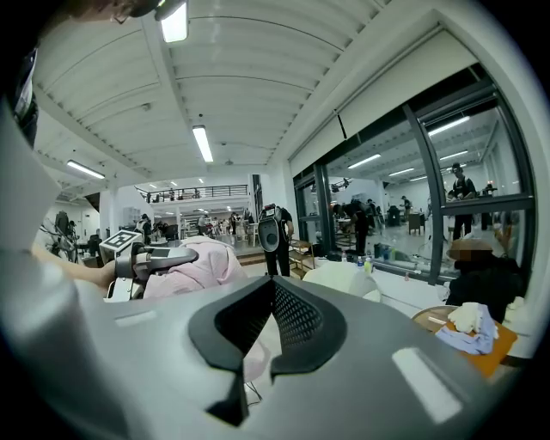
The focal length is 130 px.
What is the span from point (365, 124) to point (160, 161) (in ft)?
14.08

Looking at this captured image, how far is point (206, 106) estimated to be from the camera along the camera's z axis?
146.3 centimetres

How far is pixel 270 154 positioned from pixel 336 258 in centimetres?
299.2

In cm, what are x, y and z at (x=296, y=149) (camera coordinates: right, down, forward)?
(48.3, -149.5, 261.5)

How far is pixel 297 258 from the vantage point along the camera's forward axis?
2.12 m

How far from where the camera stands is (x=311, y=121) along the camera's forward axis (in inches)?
68.51

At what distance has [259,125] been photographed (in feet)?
7.00

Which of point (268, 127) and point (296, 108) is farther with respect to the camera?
point (268, 127)

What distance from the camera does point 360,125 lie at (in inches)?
47.31

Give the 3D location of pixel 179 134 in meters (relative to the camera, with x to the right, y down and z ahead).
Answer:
(-1.824, -1.593, 1.899)

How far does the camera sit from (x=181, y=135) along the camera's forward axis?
1.95 metres

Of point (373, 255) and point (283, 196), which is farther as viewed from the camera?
point (283, 196)

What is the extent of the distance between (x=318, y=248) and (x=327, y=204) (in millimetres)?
836

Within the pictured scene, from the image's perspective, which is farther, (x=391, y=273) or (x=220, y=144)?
(x=220, y=144)

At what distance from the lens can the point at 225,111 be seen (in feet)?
5.47

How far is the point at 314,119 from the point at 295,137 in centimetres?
60.9

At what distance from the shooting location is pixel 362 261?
4.363ft
